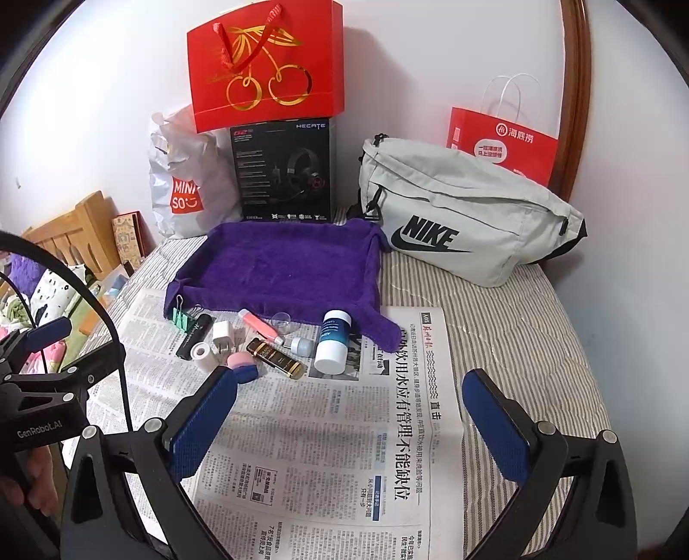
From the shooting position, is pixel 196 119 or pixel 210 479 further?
pixel 196 119

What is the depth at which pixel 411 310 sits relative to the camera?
0.38 m

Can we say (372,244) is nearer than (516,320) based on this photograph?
No

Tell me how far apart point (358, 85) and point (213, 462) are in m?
0.68

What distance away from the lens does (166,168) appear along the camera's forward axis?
37.3cm

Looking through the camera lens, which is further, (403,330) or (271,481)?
(403,330)

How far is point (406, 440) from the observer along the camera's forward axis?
0.780ft

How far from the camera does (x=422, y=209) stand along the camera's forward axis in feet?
1.34

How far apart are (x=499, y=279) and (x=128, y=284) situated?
743mm

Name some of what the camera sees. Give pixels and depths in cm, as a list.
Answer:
- newspaper (345, 452): 23.3 cm

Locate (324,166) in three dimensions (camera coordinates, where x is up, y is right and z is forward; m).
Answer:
(0.249, -0.050, 0.480)

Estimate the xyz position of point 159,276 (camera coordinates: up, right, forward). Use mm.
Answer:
(35, -395, 448)

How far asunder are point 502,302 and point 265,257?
1.412 feet

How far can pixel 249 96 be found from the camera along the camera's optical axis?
0.37m

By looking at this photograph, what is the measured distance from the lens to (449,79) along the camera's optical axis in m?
0.40

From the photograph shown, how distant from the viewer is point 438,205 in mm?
399

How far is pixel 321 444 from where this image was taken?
238 mm

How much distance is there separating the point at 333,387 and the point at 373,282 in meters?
0.16
